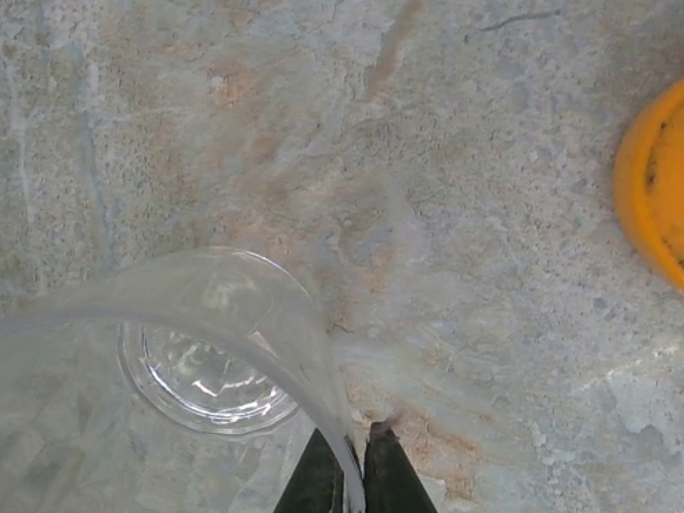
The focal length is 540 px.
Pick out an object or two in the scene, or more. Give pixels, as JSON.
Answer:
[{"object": "clear tumbler", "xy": [192, 351]}]

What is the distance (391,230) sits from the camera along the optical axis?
150 millimetres

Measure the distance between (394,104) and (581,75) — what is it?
0.155 ft

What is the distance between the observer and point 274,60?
0.500 feet

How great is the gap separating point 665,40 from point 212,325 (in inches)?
5.43

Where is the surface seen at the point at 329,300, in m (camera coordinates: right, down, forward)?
(-0.004, 0.013, 0.156)

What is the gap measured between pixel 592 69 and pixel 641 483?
0.108 m

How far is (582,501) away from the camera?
0.477 ft

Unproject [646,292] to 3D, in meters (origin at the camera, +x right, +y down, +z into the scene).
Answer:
(0.077, 0.009, 0.136)

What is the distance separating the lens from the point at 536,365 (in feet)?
0.474

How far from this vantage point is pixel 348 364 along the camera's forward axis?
6.17 inches

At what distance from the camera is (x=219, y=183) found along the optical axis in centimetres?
16.0

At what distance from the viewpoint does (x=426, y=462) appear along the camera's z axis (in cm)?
15.5

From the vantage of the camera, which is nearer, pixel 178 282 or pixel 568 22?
pixel 568 22

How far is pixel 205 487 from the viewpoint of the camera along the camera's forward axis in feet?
0.557

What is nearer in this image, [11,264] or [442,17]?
[442,17]

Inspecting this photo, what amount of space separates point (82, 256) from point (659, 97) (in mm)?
168
